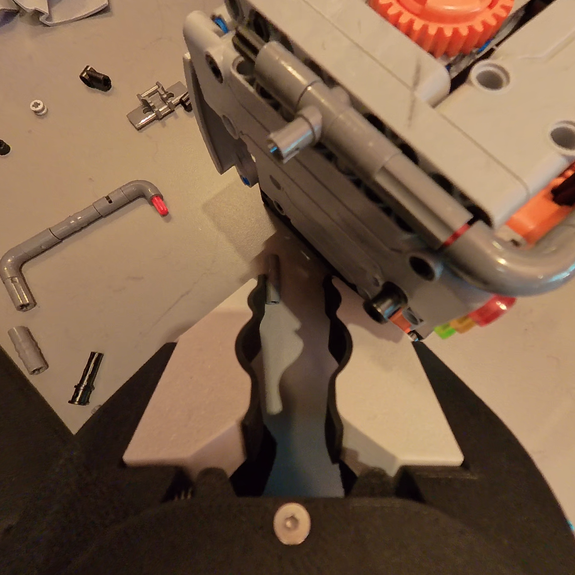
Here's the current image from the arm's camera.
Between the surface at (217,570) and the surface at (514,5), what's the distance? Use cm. Looks like 11.4cm.
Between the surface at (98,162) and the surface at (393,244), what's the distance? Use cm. Looks like 18.4cm.
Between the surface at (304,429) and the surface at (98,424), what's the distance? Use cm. Looks like 8.9cm.
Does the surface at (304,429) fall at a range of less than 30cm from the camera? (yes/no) yes
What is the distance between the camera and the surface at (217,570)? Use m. Approximately 0.042m.
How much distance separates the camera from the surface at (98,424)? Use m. About 0.068m.
